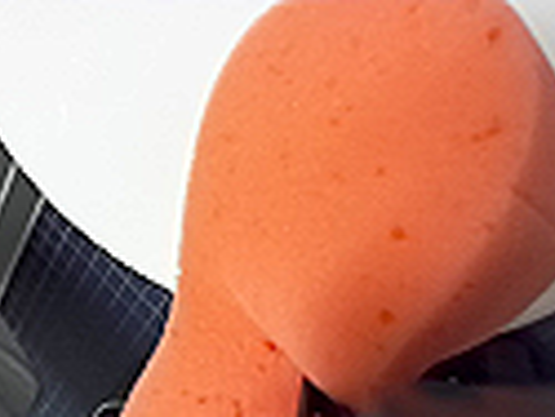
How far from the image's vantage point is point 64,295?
1.020 meters

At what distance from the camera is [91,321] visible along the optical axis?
1.004 meters

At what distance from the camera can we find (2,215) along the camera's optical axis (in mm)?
910

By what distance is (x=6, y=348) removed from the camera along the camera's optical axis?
33.50 inches

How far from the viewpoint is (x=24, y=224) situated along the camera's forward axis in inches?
38.63

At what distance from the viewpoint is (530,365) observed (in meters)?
0.610

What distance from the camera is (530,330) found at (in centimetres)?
60.8

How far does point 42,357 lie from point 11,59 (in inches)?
43.51

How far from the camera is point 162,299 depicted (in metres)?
0.889

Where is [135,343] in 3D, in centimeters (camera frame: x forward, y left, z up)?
(95.3, 35.2, -33.6)

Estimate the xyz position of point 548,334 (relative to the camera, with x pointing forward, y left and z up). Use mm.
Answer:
(604, -423, -198)

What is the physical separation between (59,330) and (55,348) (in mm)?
68

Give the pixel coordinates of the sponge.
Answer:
[379,201]
